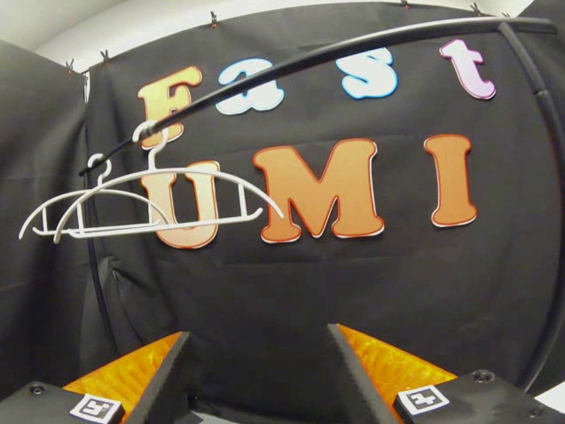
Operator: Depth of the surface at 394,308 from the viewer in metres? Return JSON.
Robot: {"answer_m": 0.799}
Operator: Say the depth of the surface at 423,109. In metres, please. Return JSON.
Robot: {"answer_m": 0.779}
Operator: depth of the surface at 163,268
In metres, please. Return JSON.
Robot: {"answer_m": 1.016}
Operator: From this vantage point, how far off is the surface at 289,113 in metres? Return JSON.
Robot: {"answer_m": 0.875}
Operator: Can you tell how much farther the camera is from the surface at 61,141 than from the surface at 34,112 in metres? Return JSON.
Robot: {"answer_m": 0.151}
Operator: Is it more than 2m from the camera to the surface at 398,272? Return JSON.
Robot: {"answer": false}
